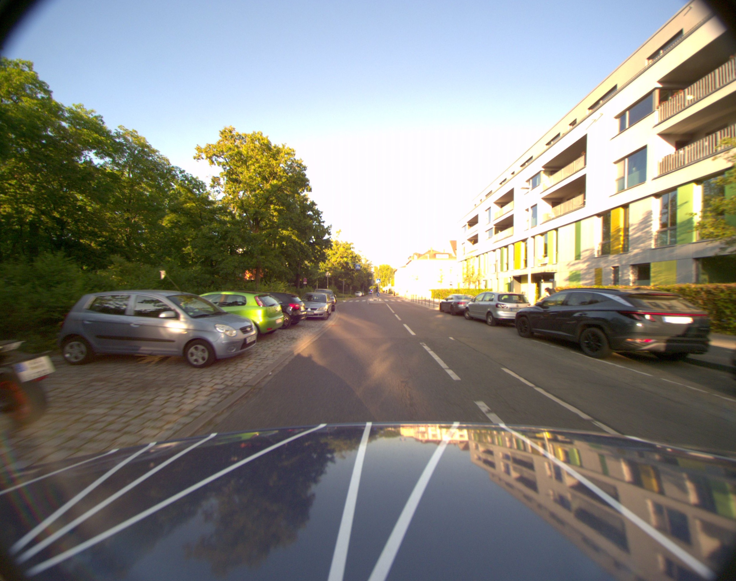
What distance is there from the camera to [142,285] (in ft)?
30.5

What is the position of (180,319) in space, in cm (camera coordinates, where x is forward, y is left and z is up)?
(520, 380, -53)

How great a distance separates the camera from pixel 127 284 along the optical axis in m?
9.69

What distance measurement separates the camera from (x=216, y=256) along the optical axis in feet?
42.6

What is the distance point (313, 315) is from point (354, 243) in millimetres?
45112

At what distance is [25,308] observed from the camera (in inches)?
240

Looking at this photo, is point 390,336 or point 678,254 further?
point 678,254

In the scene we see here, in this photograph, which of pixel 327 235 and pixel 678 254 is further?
pixel 327 235

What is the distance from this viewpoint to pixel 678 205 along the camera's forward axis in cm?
1300

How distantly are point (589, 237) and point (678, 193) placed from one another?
5.51 meters

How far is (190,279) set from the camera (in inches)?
459

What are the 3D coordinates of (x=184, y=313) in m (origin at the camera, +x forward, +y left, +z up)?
(5.47, 3.91, -0.42)

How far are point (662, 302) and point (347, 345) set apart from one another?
24.3 feet

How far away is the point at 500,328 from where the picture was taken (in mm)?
10738

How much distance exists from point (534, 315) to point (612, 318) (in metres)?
2.50

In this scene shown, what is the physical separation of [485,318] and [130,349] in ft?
39.9

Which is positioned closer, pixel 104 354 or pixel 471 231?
pixel 104 354

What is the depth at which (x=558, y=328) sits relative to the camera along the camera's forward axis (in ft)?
23.1

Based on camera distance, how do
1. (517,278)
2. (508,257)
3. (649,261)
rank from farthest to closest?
(508,257) → (517,278) → (649,261)

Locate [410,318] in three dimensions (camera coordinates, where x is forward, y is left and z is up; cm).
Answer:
(1383, -218, -135)

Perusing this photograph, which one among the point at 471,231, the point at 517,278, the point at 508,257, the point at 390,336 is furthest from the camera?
the point at 471,231

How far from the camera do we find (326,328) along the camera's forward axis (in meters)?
12.0

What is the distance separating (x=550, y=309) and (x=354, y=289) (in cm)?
6991
